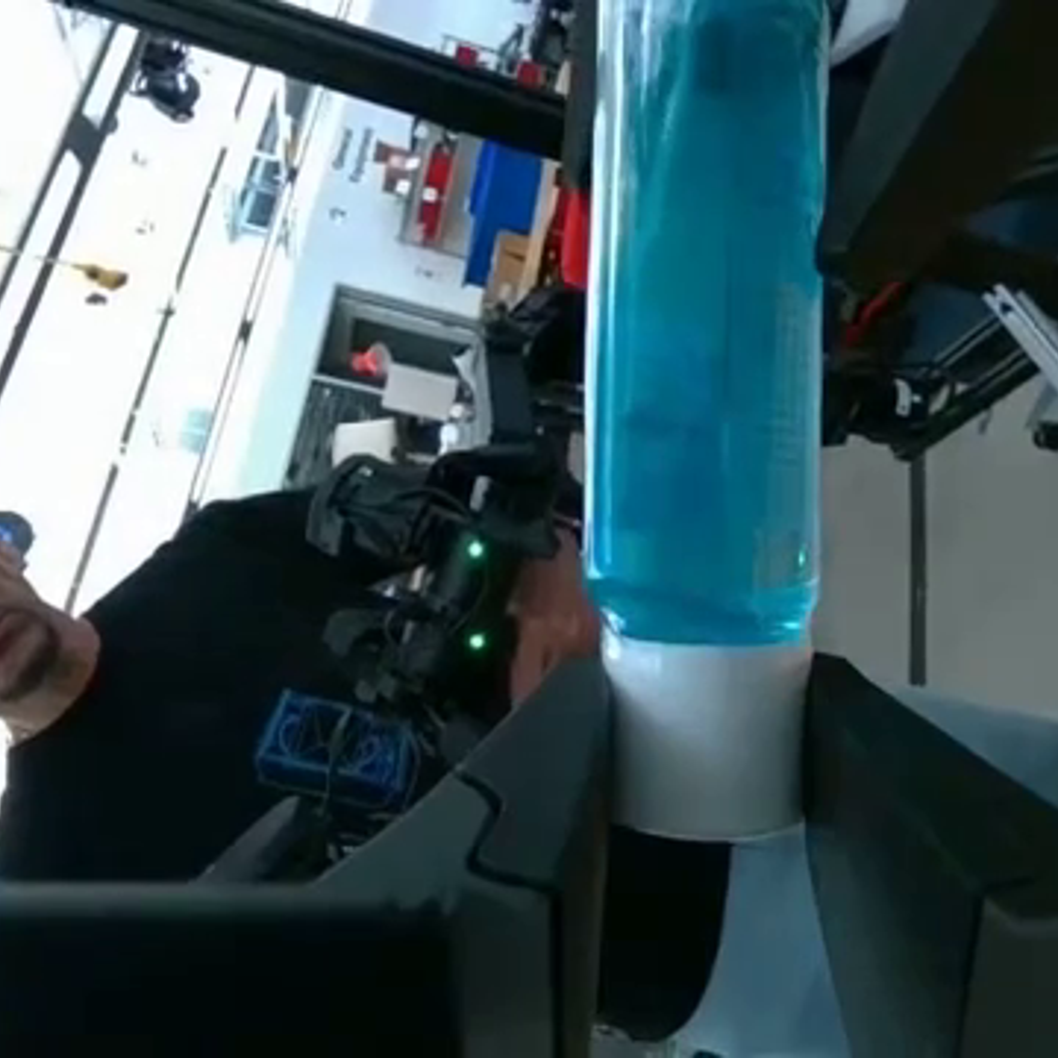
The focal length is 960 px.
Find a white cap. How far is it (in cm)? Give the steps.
Pixel: (706, 700)
Opposite edges: (698, 839), (707, 649)
Size in the image = √((707 − 698)² + (839 − 649)²) = 190 px
Physical size ≈ 2.0 cm
Distance = focal length × physical size / size in the image = 960 × 2.0 / 190 = 10.1 cm
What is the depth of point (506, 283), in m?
3.74
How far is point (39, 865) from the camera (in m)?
0.76
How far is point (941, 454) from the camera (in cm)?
239.1
